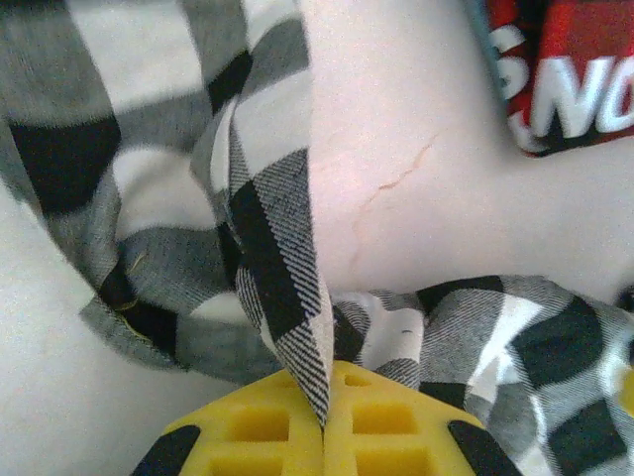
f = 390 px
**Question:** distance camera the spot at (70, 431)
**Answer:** 5.4 inches.

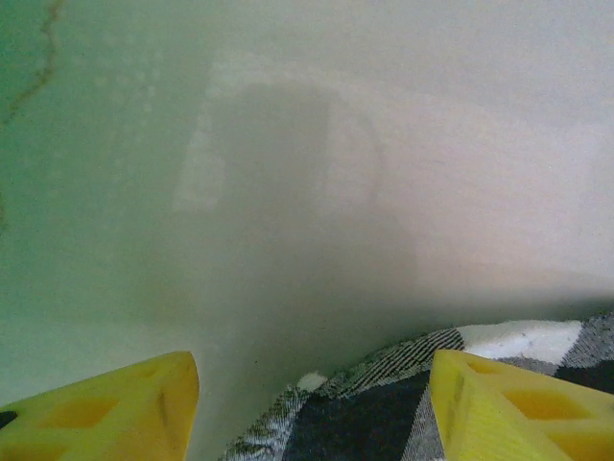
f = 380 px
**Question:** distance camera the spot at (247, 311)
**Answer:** 4.2 inches.

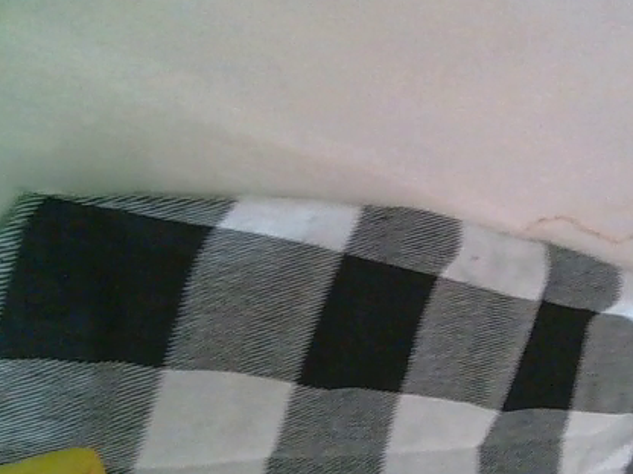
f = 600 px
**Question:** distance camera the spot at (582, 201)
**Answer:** 8.2 inches.

